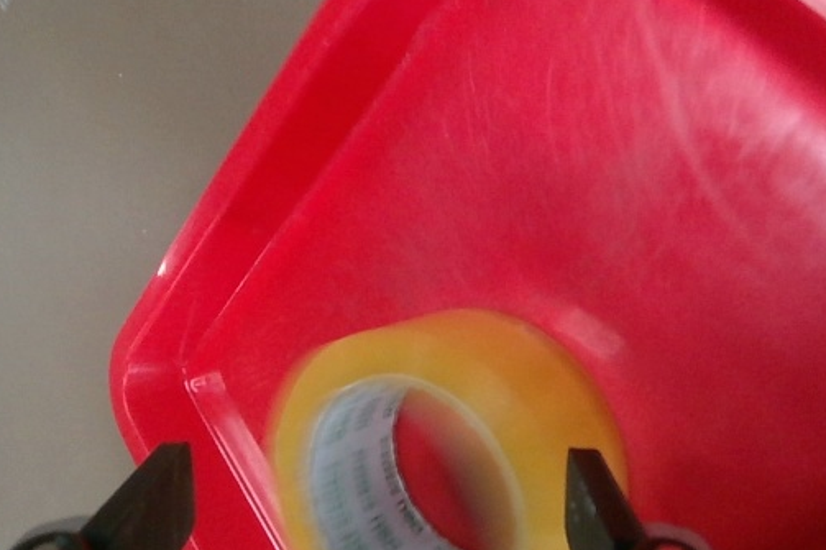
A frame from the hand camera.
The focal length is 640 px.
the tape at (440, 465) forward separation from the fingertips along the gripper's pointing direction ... 3 inches
